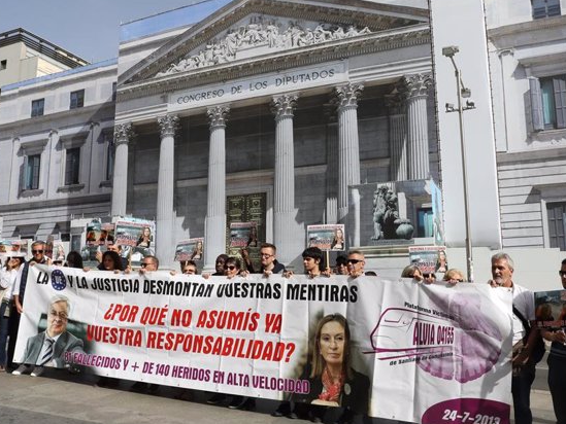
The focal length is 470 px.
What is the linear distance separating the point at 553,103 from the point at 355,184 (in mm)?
9651

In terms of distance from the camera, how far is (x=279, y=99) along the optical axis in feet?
78.2

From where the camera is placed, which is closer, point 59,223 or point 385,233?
point 385,233

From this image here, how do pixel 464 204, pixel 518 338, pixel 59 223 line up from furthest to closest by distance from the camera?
1. pixel 59 223
2. pixel 464 204
3. pixel 518 338

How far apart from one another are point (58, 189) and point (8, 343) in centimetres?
2924

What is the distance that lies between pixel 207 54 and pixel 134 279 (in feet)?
70.6

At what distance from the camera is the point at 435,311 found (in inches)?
202

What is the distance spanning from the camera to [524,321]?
464cm

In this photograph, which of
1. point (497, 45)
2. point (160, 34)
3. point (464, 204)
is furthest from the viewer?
point (160, 34)

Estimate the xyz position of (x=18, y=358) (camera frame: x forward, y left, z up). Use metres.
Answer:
(7.71, 4.17, -2.32)

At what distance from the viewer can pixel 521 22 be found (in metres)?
21.2

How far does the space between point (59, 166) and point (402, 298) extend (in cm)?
3495

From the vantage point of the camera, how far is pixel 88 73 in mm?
35479

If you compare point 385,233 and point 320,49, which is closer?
point 385,233

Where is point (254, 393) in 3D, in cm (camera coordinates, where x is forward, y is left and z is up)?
(583, 35, -223)

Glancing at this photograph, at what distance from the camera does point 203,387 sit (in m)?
6.18

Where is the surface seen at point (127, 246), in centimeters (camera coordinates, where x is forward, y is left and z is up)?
(2115, 680, -151)

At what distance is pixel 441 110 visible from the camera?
19363mm

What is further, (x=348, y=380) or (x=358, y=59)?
(x=358, y=59)

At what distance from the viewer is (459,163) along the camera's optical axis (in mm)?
18824

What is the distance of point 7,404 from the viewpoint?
6.05 metres

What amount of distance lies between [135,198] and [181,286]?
78.9 ft

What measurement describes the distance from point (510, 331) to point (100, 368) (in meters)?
5.57
